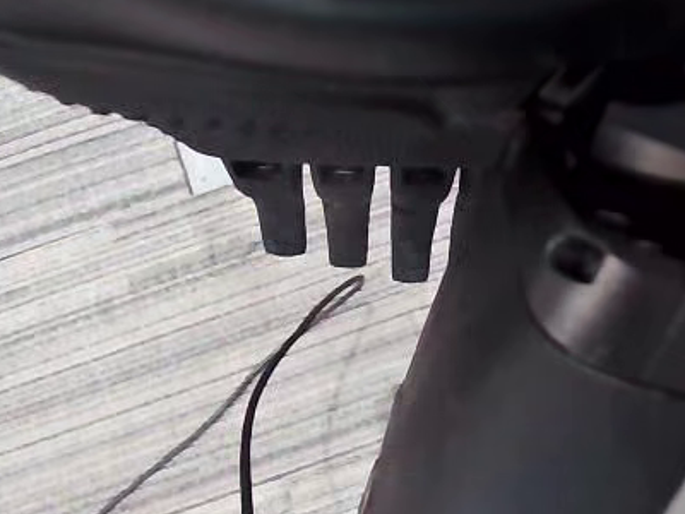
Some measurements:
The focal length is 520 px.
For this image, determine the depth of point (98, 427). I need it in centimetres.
Around 55.9 centimetres
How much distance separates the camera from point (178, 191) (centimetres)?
Around 58.0 centimetres
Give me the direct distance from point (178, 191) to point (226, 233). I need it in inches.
Around 2.7 inches
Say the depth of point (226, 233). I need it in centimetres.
Around 56.9 centimetres
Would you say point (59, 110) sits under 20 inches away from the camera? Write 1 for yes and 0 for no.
0
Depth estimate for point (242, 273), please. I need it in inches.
Around 22.1 inches
